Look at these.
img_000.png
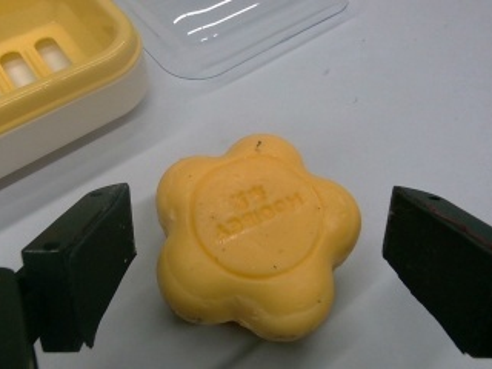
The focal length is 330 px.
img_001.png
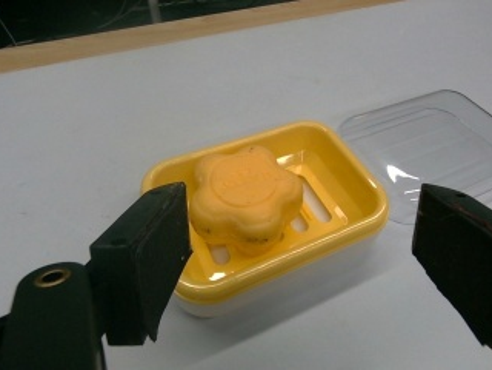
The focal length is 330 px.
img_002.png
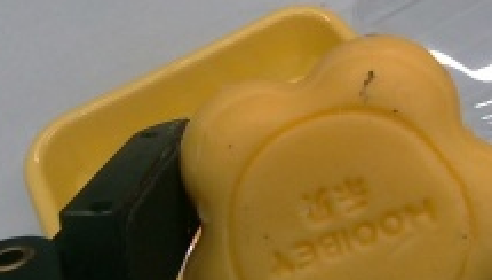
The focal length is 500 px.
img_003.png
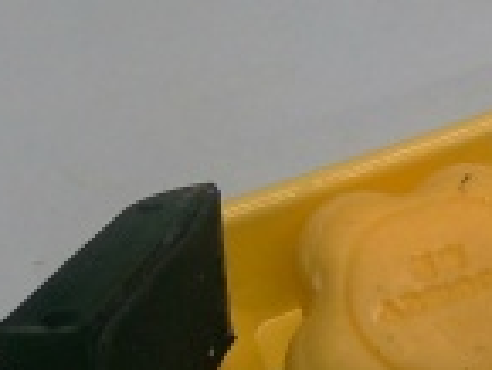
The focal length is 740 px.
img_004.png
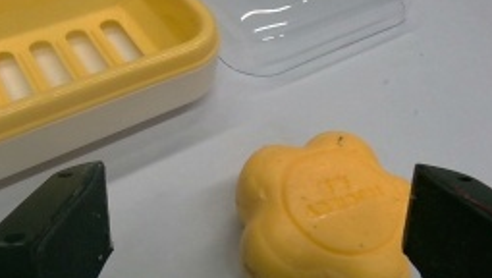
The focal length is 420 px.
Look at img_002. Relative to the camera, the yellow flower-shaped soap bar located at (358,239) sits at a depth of 7.1 centimetres.
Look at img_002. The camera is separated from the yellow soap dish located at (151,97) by 19.2 centimetres.
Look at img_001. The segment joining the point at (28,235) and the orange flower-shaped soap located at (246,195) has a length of 14.3 centimetres.
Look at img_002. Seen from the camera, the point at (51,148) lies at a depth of 18.1 centimetres.
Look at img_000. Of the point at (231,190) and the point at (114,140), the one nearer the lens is the point at (231,190).
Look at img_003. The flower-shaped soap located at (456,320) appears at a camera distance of 12.4 centimetres.
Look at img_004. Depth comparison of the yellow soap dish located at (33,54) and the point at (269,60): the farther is the point at (269,60).
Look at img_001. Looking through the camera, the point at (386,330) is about 17.5 centimetres away.
